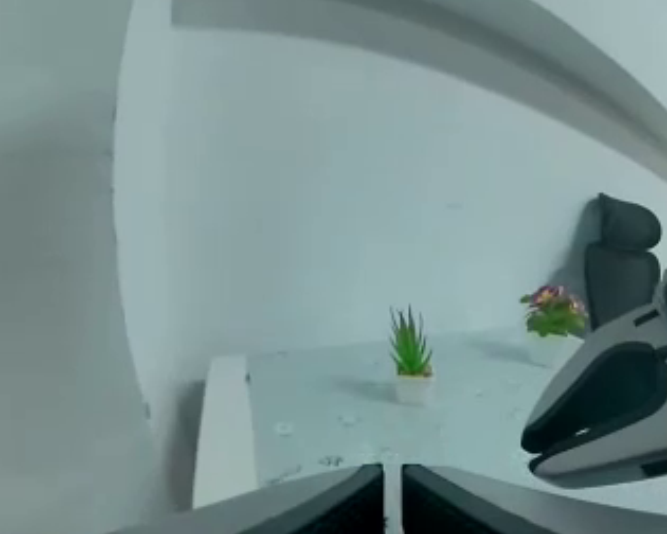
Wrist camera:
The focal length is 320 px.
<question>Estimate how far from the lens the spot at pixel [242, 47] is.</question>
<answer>About 20.0 in</answer>
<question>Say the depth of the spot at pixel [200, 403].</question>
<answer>About 22.7 in</answer>
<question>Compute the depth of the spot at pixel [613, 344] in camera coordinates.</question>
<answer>About 5.4 in</answer>
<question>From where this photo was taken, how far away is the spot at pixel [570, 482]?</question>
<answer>About 4.4 in</answer>
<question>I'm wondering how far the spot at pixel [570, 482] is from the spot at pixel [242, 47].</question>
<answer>About 27.1 in</answer>
